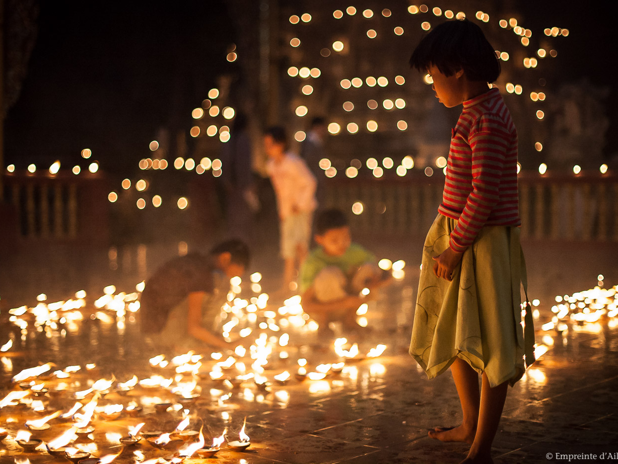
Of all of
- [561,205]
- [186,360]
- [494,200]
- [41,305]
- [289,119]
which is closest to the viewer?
[494,200]

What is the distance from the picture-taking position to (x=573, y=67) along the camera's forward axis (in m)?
15.8

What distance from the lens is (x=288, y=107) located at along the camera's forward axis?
55.1ft

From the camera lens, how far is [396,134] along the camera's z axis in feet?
52.6

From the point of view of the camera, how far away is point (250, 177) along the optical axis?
857 cm

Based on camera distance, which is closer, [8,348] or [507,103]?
[8,348]

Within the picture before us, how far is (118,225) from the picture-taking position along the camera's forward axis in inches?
513

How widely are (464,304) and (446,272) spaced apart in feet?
0.44

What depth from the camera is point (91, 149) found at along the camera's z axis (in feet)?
47.7

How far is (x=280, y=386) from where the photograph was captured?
4196 mm

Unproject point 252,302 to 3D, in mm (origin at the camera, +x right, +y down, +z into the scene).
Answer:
(-477, 592, 6987)

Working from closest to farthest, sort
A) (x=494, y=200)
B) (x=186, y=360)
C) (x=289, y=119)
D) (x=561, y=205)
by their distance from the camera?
(x=494, y=200) < (x=186, y=360) < (x=561, y=205) < (x=289, y=119)

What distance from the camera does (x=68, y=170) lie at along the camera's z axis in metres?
13.9

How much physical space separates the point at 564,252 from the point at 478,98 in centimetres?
865

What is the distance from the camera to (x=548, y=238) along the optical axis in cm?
1137

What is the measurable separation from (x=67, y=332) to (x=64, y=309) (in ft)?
3.24

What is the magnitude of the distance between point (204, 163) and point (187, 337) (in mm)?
11285

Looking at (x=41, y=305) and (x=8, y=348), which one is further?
(x=41, y=305)

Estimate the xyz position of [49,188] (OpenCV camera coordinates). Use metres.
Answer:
(-4.38, -0.73, 13.99)

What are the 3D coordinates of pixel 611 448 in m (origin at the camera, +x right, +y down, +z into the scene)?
(1.11, 0.79, 3.03)

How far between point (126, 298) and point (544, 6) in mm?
11415

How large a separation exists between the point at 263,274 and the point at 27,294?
8.29 ft

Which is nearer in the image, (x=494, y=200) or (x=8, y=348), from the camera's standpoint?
(x=494, y=200)
